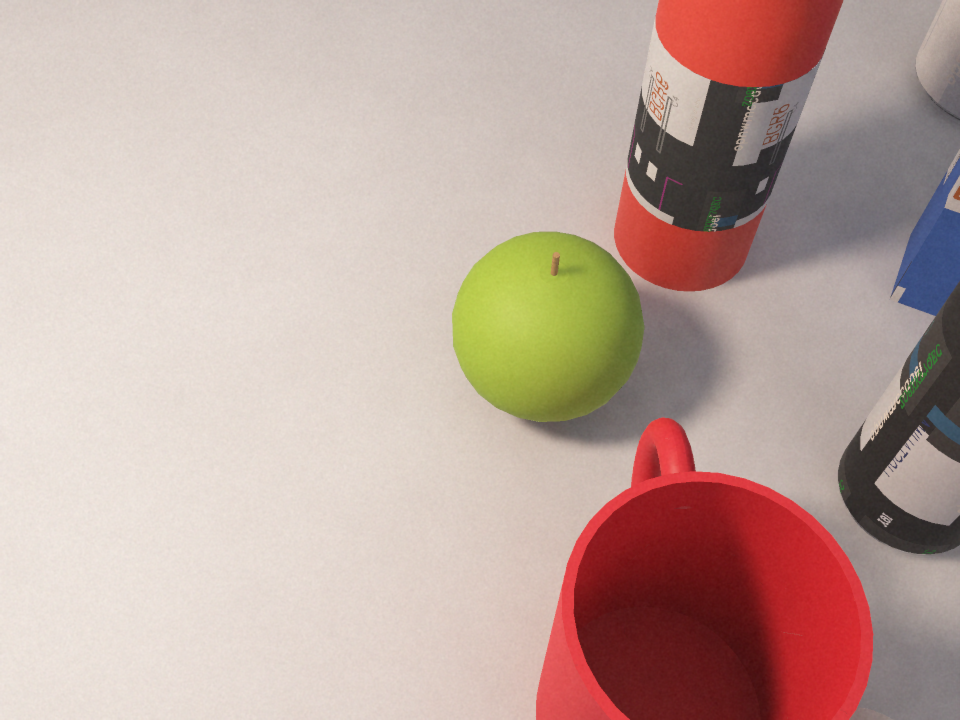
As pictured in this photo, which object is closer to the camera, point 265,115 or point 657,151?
point 657,151

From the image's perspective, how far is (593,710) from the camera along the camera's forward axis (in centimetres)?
25.0

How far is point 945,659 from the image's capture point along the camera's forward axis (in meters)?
0.356

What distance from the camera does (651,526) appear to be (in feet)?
0.980

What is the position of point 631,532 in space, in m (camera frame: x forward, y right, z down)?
(0.297, 0.044, 0.050)

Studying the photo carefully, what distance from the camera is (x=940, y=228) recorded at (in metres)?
0.398

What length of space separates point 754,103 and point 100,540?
0.280 meters

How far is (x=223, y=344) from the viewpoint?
422 mm

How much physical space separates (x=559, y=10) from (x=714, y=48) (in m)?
0.223

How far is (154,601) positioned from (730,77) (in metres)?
0.269

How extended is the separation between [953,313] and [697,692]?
0.488ft

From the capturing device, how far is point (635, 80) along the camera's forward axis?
511 millimetres

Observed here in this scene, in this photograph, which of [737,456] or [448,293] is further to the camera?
[448,293]

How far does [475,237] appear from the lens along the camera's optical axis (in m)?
0.455

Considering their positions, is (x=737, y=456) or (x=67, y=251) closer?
(x=737, y=456)

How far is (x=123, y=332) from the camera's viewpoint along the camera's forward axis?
42.4cm

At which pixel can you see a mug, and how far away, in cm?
(704, 604), 34.4 cm

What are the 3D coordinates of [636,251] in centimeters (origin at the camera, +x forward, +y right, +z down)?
(43.5, 6.7, -4.6)
